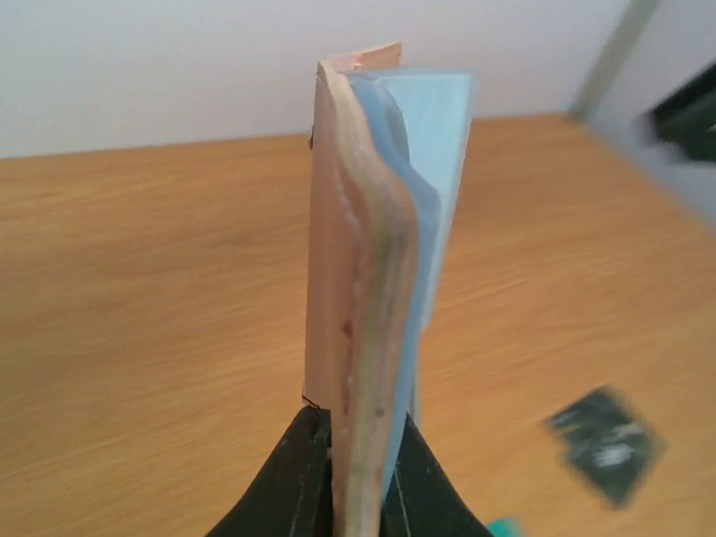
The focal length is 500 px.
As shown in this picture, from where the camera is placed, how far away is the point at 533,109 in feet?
2.777

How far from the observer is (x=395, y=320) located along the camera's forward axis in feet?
0.210

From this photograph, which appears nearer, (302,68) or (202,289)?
(202,289)

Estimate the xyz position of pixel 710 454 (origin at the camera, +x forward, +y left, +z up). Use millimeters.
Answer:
(434, -302, -159)

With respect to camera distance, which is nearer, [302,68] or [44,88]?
[44,88]

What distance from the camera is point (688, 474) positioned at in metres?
0.416

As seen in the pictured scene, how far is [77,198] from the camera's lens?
0.485 metres

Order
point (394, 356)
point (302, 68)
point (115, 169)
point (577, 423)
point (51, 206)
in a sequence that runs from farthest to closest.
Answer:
point (302, 68)
point (115, 169)
point (51, 206)
point (577, 423)
point (394, 356)

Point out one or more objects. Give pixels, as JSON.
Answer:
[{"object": "card holder", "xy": [372, 248]}]

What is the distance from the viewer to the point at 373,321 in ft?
0.212

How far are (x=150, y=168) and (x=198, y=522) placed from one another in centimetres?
37.3

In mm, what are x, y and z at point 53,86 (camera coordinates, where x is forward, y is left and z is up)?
(480, 301, 180)

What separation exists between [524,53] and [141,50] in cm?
54.1

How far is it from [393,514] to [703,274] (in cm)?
70.1

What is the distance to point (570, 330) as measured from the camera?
0.503 m

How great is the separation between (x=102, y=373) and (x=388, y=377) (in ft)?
1.192

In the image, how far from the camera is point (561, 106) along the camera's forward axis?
87.6 cm

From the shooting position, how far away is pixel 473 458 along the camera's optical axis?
0.386m
